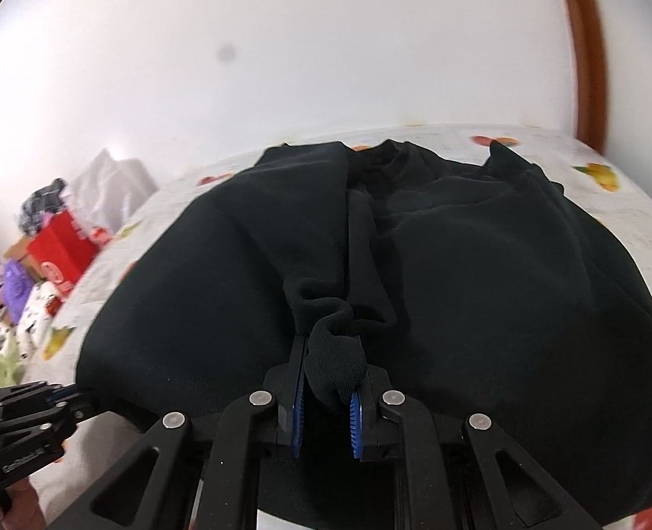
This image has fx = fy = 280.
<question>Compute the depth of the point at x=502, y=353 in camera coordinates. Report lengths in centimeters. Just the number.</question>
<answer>11.6</answer>
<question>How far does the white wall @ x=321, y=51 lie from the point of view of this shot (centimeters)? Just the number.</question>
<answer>38.8</answer>
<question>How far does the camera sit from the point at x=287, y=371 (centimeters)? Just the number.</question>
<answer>9.1</answer>
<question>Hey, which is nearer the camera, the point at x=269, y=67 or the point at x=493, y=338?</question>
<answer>point at x=493, y=338</answer>
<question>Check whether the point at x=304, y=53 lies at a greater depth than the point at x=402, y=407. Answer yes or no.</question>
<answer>yes</answer>
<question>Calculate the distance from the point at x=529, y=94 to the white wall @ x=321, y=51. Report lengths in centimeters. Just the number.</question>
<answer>38.7</answer>
